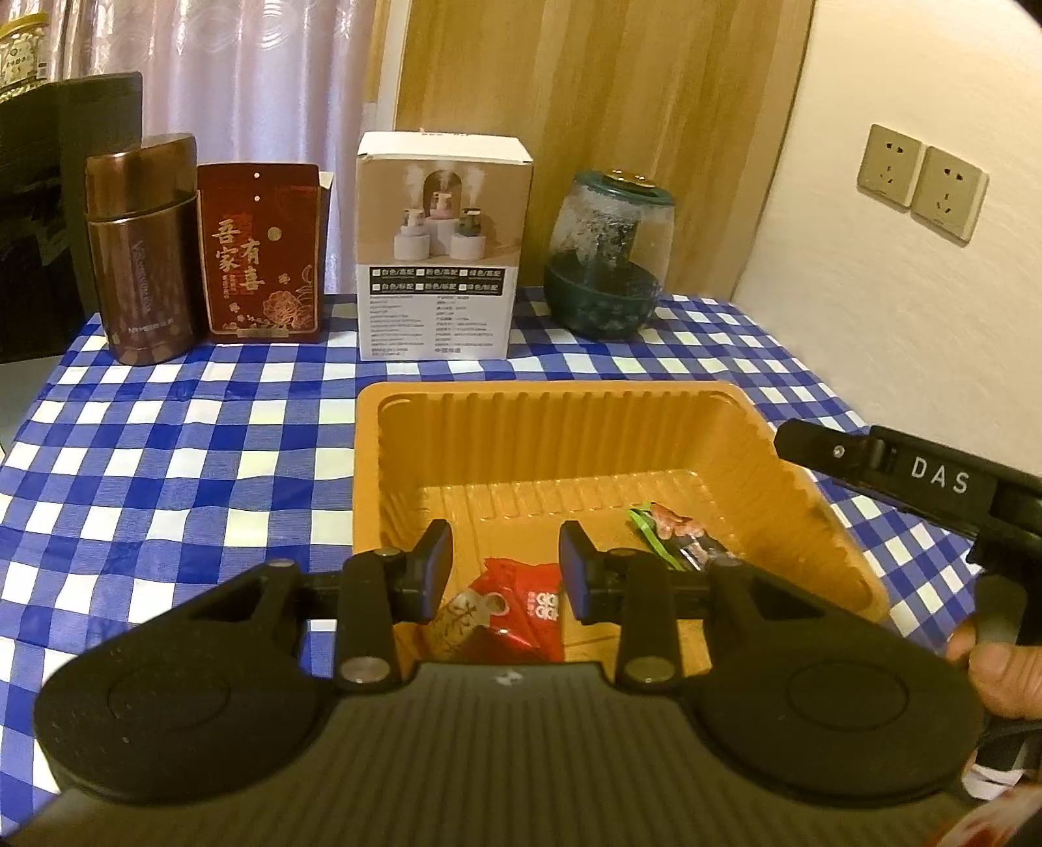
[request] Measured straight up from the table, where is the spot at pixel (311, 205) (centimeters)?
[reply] It's 13.0cm up.
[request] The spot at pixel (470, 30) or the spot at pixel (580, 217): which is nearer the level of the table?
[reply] The spot at pixel (580, 217) is lower.
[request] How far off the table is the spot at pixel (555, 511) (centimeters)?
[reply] It's 0.0cm up.
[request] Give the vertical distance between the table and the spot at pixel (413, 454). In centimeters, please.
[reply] Its height is 2.2cm.
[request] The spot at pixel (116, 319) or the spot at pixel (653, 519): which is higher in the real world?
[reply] The spot at pixel (116, 319) is higher.
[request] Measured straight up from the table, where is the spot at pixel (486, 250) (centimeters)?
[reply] Its height is 10.4cm.
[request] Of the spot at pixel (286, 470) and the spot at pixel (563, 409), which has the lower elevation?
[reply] The spot at pixel (286, 470) is lower.
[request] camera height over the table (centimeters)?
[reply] It's 23.7cm up.
